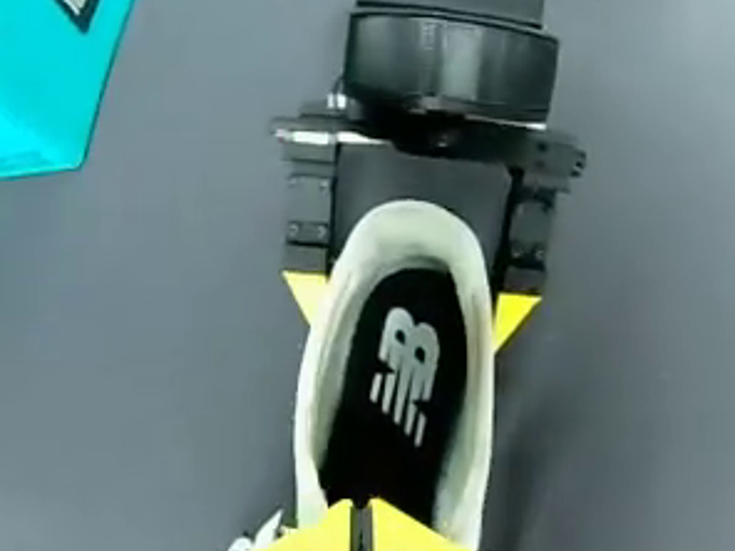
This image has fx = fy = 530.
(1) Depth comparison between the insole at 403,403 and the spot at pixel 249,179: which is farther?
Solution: the spot at pixel 249,179
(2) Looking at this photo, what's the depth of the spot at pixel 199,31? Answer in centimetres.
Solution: roughly 33.7 centimetres
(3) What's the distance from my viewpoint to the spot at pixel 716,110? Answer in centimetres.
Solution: roughly 30.8 centimetres
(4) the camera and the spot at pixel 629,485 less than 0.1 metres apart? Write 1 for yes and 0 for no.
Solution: 0
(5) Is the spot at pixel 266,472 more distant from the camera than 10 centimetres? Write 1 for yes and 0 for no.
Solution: 1
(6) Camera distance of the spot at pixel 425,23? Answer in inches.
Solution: roughly 5.2 inches
